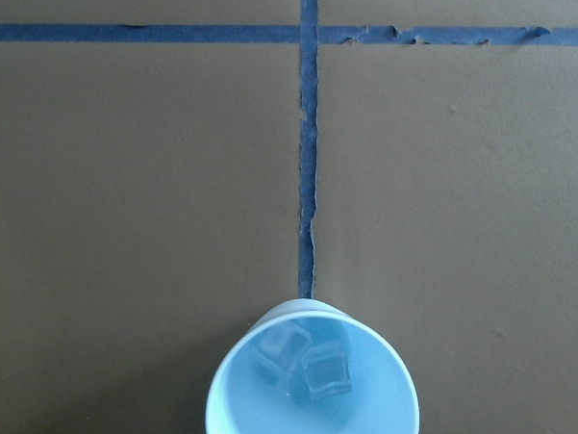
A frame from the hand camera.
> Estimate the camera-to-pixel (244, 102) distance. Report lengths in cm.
~24.2 cm
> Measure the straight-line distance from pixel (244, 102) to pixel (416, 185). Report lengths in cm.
~10.5 cm
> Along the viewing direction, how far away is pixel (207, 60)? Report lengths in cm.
~24.2 cm
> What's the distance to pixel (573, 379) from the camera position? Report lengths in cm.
~24.5 cm
